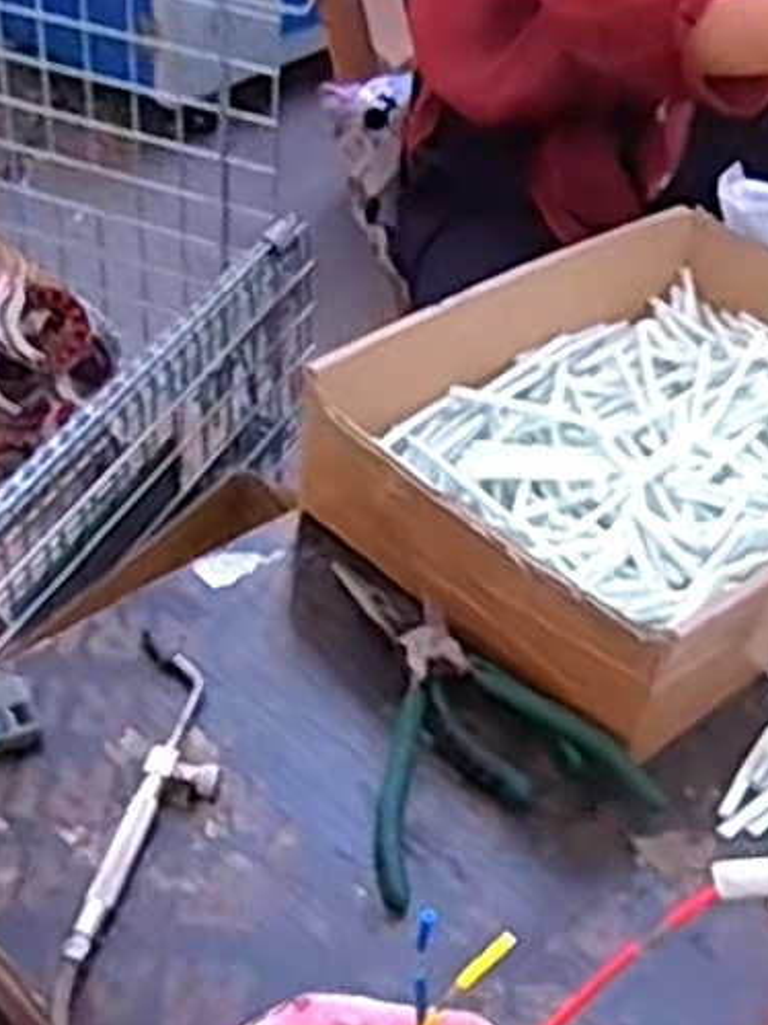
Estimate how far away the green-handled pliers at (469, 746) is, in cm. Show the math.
Edges: (334, 562), (663, 810)
True size across the view ≈ 19.0 cm
Size in the image = sqrt((663 - 334)^2 + (810 - 562)^2) = 412 px
Focal length ≈ 1400 px
Distance from the camera = focal length * true size / size in the image = 1400 * 19.0 / 412 = 64.6 cm
